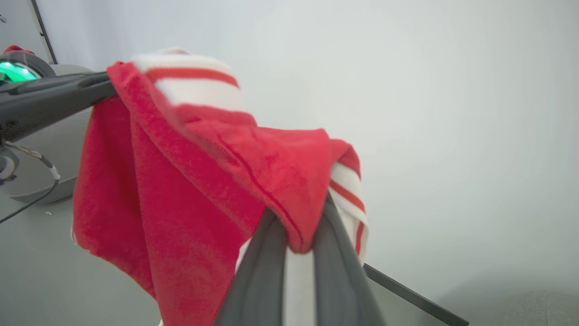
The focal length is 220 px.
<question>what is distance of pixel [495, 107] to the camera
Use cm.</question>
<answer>33.9 centimetres.</answer>
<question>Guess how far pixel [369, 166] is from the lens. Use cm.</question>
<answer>53.3 centimetres.</answer>
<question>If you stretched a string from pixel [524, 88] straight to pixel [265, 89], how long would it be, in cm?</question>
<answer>57.7 centimetres.</answer>
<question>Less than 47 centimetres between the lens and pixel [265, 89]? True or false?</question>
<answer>False.</answer>
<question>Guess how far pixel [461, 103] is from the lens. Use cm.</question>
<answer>36.8 centimetres.</answer>
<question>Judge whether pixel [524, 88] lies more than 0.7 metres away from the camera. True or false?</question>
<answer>False.</answer>
